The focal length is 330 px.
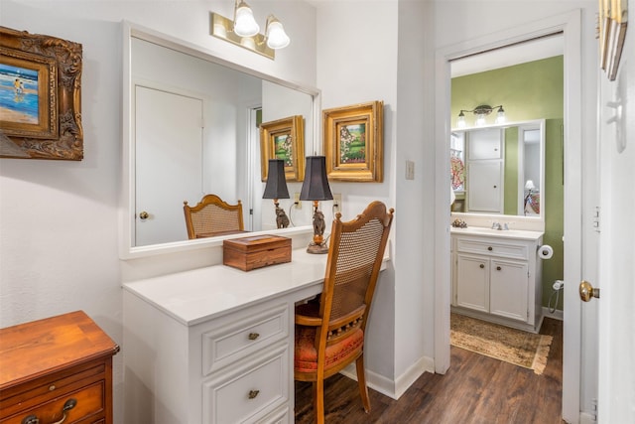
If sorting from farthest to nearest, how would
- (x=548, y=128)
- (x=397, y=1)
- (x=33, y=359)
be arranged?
(x=548, y=128) > (x=397, y=1) > (x=33, y=359)

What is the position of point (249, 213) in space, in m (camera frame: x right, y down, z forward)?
(-0.41, 0.01, 2.00)

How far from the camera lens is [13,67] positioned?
3.74 ft

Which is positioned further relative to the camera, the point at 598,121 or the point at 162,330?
the point at 598,121

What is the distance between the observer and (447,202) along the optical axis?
2260 millimetres

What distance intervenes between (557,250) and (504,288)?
2.28 ft

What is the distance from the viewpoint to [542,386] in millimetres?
2104

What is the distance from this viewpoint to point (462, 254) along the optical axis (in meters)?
3.23

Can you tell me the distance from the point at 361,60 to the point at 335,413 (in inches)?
84.1

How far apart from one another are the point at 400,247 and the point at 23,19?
1.99 m

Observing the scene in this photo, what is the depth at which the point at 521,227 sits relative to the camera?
333 centimetres

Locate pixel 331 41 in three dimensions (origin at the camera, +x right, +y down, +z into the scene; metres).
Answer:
(0.10, -1.18, 2.29)

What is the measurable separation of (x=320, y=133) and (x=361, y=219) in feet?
3.39

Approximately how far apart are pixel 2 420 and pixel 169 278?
722mm

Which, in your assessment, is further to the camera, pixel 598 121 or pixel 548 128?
pixel 548 128

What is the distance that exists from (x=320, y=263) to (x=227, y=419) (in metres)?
0.88

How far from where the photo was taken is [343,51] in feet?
7.30

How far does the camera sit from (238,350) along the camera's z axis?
4.00ft

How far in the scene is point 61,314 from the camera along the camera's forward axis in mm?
1272

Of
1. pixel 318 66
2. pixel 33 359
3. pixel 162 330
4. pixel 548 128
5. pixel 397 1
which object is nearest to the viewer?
pixel 33 359

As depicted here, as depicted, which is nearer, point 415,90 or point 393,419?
point 393,419

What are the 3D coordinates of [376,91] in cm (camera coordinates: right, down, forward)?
(37, -75, 207)

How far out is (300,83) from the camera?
7.29 ft
